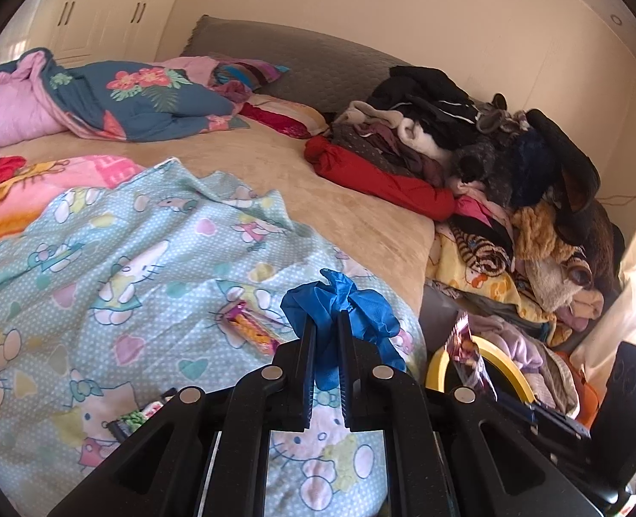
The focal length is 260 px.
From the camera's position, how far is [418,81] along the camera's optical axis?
2.879 ft

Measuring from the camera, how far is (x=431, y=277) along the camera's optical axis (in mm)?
852

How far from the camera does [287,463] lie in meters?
0.17

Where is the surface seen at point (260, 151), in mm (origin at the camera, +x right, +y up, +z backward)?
(-183, 339, -771)

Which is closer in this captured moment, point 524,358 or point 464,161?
point 524,358

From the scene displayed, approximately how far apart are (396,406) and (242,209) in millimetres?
412

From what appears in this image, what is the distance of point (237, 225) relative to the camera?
1.274 feet

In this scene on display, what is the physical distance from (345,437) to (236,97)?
123.4 cm

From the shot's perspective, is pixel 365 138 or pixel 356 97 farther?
pixel 356 97

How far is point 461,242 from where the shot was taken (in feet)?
2.71

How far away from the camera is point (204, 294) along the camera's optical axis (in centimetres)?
26.9

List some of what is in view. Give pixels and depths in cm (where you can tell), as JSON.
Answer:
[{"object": "Hello Kitty sheet", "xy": [132, 265], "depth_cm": 23.7}, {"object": "bed", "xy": [398, 248], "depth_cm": 56.6}, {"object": "floral quilt", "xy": [123, 94]}, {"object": "pink-orange wrapper", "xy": [252, 328], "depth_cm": 25.2}, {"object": "crumpled blue glove", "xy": [339, 302], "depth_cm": 12.4}]

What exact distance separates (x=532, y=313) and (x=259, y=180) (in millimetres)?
1044

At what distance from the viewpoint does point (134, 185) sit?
366mm

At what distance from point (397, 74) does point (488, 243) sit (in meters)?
0.80

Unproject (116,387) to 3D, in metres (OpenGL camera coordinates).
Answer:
(-0.180, -0.114, -0.161)

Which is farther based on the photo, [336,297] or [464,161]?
[464,161]

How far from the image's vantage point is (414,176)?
2.826 feet
